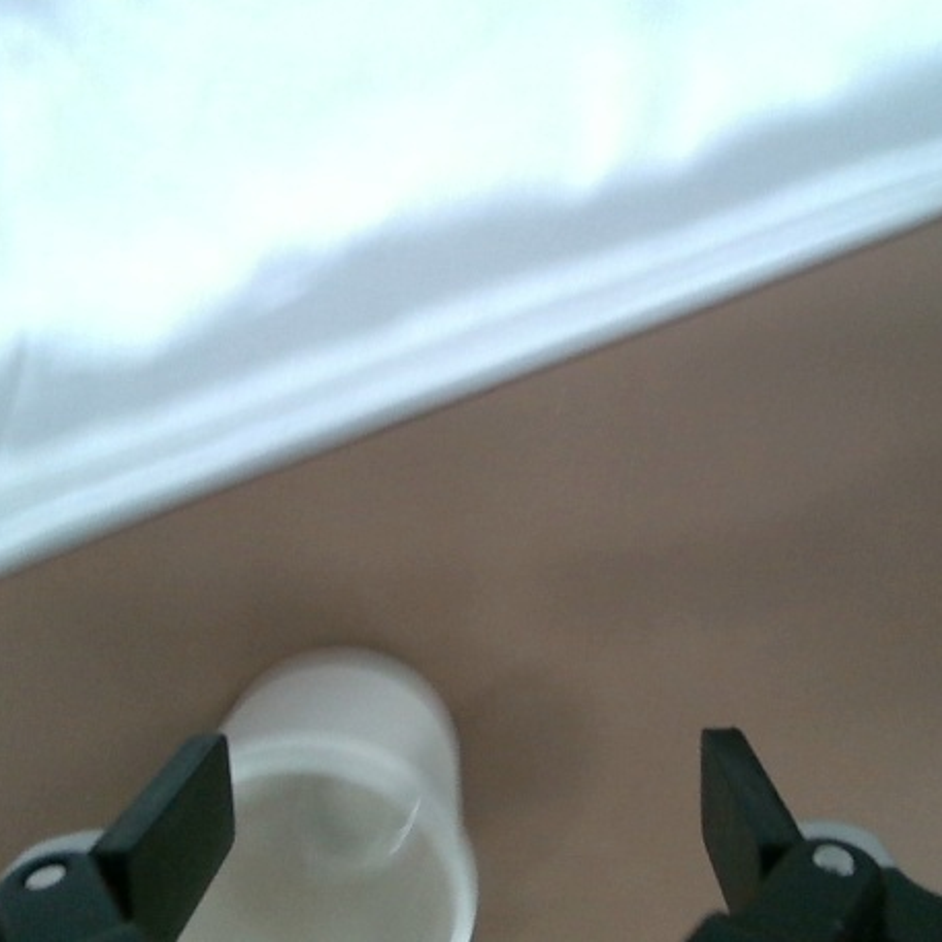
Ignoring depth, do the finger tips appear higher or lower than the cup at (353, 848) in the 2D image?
Higher
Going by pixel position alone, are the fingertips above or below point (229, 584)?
Below
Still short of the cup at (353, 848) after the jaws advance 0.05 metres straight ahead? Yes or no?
Yes
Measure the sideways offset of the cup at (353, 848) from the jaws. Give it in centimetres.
left 4.0
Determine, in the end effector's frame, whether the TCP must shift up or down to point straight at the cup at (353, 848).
down
